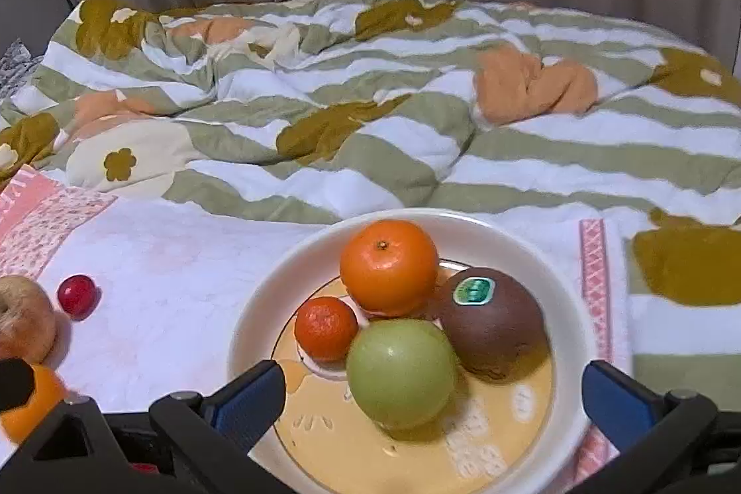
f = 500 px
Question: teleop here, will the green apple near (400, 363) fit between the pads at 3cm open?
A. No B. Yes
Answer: A. No

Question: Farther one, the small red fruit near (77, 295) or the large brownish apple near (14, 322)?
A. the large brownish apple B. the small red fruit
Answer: B. the small red fruit

